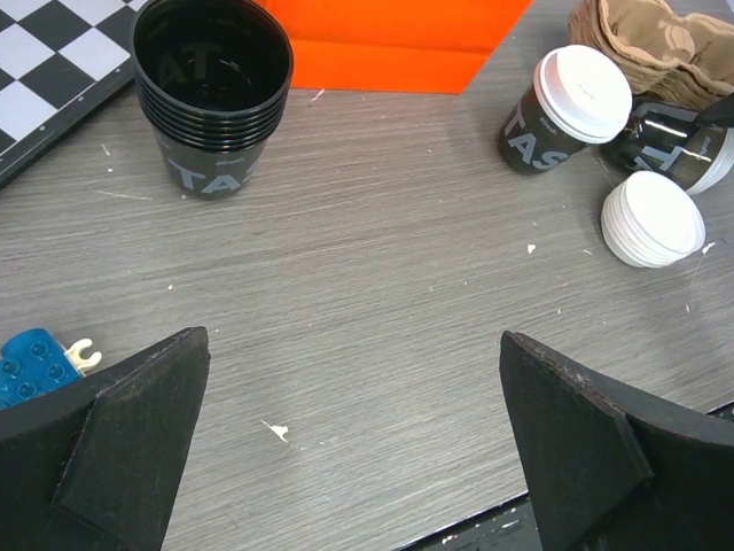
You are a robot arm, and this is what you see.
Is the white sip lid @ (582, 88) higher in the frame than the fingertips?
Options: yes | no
yes
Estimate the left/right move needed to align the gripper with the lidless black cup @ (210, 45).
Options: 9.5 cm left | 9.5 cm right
9.5 cm left
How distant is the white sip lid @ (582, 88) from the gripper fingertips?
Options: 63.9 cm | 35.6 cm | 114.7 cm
35.6 cm
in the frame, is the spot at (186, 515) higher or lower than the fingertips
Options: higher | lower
lower
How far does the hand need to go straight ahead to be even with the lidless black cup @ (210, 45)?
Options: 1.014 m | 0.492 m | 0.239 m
0.239 m
